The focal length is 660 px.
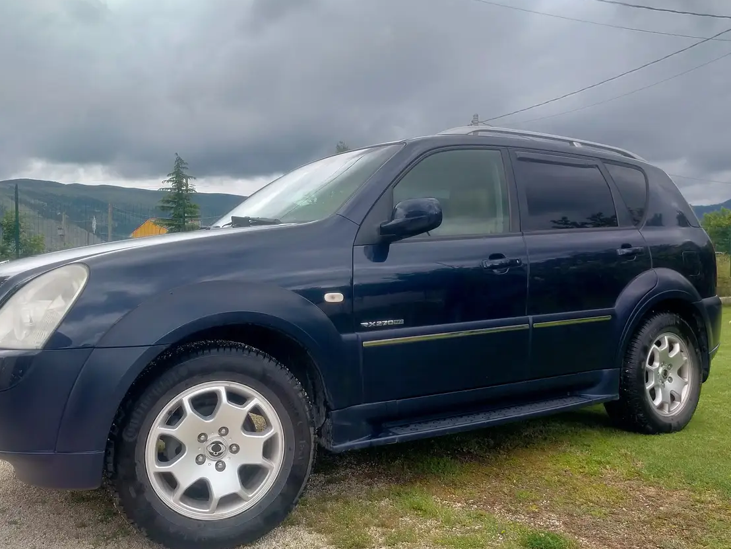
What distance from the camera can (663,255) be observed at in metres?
4.40

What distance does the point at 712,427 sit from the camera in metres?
4.44

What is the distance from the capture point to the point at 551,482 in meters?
3.46

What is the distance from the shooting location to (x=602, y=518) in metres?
2.99

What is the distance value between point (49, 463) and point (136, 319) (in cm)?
63

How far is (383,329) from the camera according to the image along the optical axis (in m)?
3.15

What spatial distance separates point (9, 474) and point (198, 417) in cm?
166

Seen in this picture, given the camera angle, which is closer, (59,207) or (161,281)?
(161,281)

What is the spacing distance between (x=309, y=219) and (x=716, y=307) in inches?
124

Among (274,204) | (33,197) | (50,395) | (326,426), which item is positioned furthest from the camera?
(33,197)

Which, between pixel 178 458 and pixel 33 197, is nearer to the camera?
pixel 178 458

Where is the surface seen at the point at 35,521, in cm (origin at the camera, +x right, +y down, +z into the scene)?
(-151, 113, 299)

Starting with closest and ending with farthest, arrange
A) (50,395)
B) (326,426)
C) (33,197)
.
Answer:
(50,395), (326,426), (33,197)

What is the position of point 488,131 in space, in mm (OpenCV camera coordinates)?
(737, -855, 3980)

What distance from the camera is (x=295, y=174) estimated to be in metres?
4.28

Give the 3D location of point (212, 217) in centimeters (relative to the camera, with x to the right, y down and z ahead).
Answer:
(-127, -47, 547)

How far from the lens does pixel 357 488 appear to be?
337 cm

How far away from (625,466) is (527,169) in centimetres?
178

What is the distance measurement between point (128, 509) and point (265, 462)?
568 millimetres

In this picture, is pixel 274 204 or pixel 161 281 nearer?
pixel 161 281

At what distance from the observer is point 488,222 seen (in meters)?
3.72

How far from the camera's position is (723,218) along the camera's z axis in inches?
1554

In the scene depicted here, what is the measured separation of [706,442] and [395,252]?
7.94 ft
